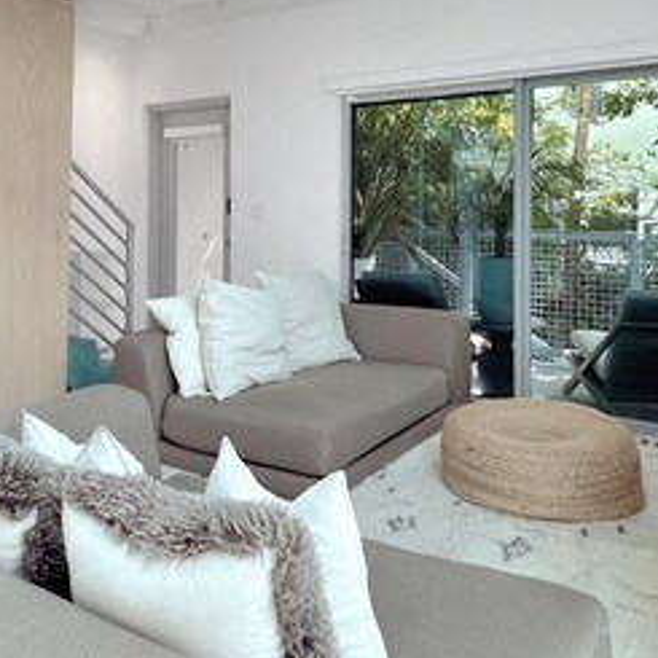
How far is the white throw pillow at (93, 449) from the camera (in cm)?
136.8
